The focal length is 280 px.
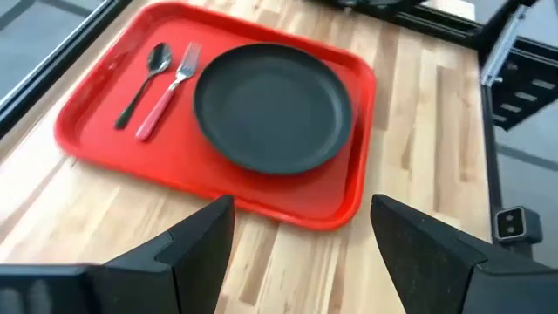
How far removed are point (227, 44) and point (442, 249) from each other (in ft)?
1.814

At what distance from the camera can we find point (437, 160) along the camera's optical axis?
0.486 m

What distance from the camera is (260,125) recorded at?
0.461 m

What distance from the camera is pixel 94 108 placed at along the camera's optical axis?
1.442 feet

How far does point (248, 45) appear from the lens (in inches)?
19.53

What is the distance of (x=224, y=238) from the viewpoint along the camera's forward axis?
0.300 ft

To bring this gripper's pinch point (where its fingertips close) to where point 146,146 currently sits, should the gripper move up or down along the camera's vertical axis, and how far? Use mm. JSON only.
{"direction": "up", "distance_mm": 38}

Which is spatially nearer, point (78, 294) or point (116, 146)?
point (78, 294)

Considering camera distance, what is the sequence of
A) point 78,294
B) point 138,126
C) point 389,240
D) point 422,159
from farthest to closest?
point 422,159 → point 138,126 → point 389,240 → point 78,294

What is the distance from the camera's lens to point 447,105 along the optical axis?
550 mm

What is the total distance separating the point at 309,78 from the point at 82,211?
40.5 centimetres

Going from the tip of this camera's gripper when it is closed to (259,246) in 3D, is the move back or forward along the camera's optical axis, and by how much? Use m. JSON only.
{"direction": "forward", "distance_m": 0.274}

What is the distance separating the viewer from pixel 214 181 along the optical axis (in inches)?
16.27

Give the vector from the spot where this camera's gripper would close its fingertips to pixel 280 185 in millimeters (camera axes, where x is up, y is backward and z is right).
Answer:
(-20, -316, -11)

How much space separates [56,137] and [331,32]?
0.529 m

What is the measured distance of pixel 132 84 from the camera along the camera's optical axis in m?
0.470

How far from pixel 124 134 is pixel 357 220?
374mm

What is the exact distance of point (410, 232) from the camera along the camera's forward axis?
3.16 inches

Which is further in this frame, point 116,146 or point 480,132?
point 480,132

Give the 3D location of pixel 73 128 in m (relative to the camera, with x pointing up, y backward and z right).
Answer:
(0.046, -0.417, -0.309)

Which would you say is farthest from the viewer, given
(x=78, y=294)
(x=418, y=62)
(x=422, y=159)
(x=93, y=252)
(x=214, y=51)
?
(x=418, y=62)

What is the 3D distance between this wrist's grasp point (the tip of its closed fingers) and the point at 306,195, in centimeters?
31.7

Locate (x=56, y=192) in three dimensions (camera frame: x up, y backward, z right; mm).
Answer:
(-45, -378, -304)

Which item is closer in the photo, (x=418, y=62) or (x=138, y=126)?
(x=138, y=126)

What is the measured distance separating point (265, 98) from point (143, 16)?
10.98 inches

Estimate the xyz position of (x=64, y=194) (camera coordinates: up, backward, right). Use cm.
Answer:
(-4.8, -37.8, -29.3)

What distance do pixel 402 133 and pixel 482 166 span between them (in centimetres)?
15.1
